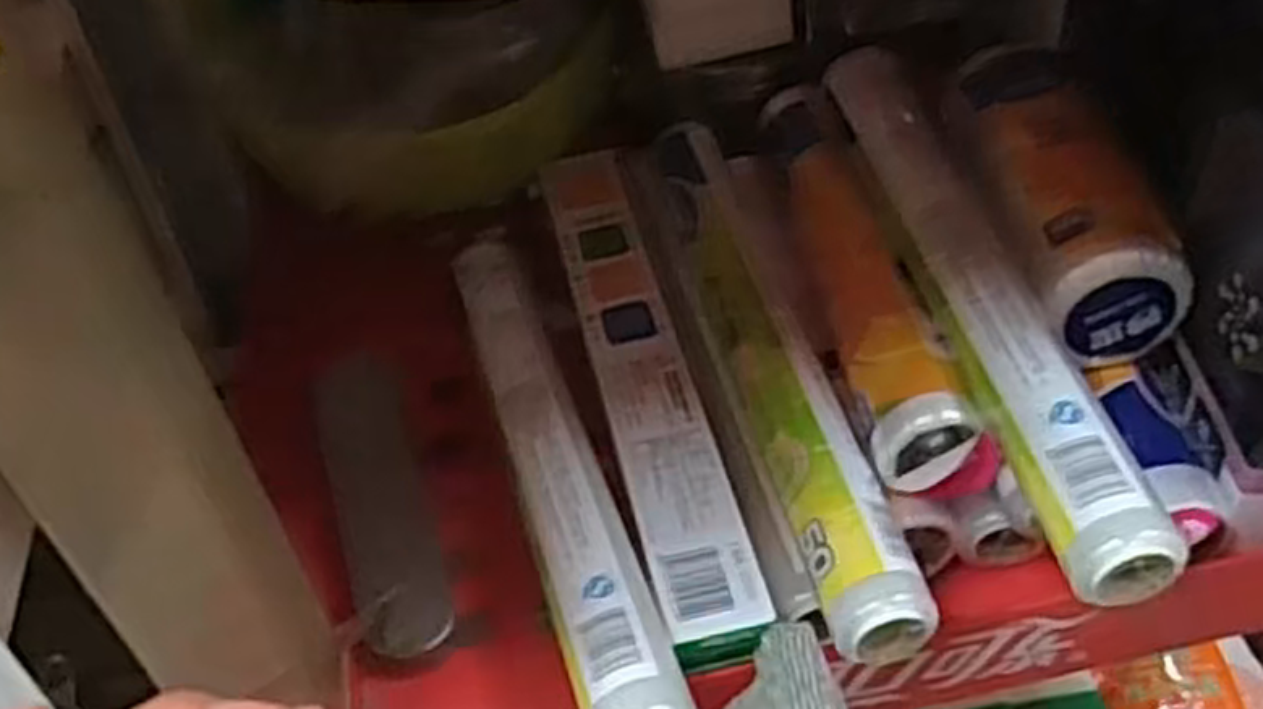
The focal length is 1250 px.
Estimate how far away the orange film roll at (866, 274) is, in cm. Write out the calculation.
Endpoints: (762, 109), (965, 498)
Physical size ≈ 19.5 cm
Size in the image = √((965 − 762)² + (498 − 109)²) = 439 px
Depth = focal length × physical size / size in the image = 1250 × 19.5 / 439 = 55.5 cm
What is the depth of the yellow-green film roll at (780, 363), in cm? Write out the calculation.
Endpoints: (674, 124), (899, 659)
Physical size ≈ 24.8 cm
Size in the image = √((899 − 674)² + (659 − 124)²) = 580 px
Depth = focal length × physical size / size in the image = 1250 × 24.8 / 580 = 53.4 cm
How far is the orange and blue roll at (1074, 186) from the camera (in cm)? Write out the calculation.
Endpoints: (1004, 45), (1146, 354)
Physical size ≈ 15.1 cm
Size in the image = √((1146 − 1004)² + (354 − 45)²) = 340 px
Depth = focal length × physical size / size in the image = 1250 × 15.1 / 340 = 55.5 cm
